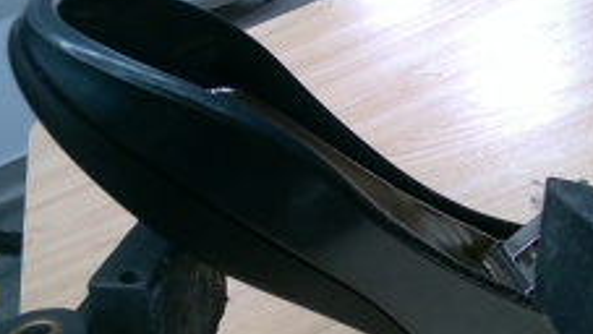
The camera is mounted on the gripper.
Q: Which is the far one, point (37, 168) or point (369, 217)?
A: point (37, 168)
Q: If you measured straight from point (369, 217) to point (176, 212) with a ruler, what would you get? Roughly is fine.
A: 27 mm
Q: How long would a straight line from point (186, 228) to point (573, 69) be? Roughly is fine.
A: 365 mm
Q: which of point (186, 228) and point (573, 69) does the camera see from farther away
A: point (573, 69)
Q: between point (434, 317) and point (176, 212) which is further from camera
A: point (434, 317)
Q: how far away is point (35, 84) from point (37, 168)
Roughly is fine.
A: 425 mm
